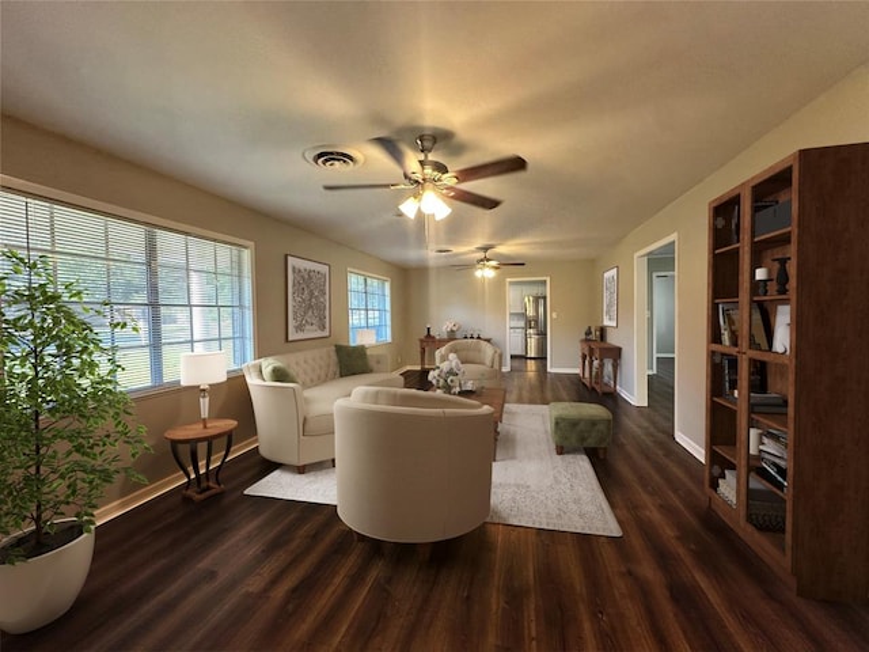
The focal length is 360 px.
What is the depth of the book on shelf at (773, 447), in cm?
192.5
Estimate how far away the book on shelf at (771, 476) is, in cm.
189.9
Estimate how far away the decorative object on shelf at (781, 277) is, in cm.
183.7
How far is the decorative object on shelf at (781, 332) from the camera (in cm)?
193.8
